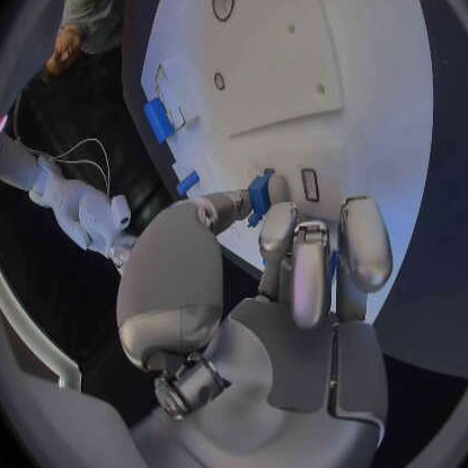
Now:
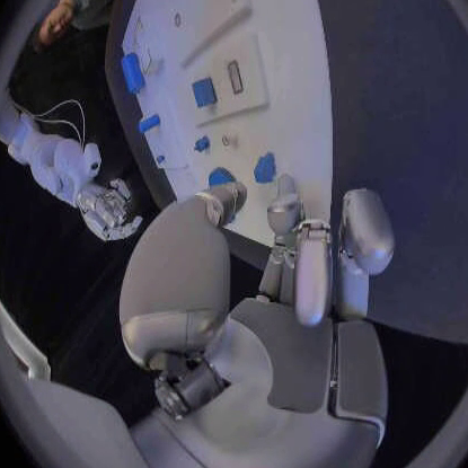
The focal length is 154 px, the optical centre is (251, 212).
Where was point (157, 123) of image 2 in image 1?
[196, 181]
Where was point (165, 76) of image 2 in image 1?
[203, 136]
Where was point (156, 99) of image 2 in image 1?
[193, 156]
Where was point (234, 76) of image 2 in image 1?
[309, 182]
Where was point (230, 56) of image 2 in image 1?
[306, 160]
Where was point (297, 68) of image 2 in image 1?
[386, 197]
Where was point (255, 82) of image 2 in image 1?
[336, 200]
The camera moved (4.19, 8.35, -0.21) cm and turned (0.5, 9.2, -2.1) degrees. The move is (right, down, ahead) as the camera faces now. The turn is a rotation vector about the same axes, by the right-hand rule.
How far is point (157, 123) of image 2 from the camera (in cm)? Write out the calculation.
Match in image 1: (196, 181)
Lens distortion: too large to triangulate
Depth by eye ≈ 22.0 cm
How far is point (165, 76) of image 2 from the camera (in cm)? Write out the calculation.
Match in image 1: (203, 136)
Lens distortion: too large to triangulate
Depth by eye ≈ 17.3 cm
